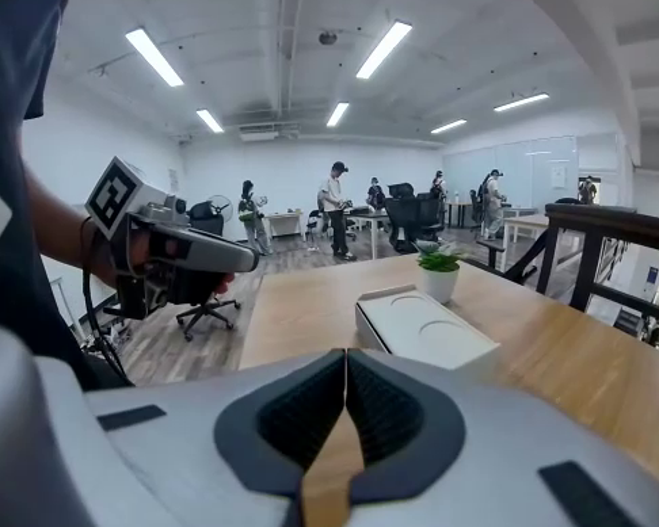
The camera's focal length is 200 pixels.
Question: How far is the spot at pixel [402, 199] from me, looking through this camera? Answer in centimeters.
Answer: 217.3 centimeters

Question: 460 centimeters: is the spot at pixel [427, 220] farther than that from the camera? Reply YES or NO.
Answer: NO

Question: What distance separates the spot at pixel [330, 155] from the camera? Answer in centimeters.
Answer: 506.1 centimeters

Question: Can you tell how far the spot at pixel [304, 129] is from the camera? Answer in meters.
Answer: 4.696 meters

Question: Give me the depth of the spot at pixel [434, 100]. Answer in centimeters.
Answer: 372.8 centimeters

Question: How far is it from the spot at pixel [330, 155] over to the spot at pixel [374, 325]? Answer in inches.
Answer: 220.4 inches

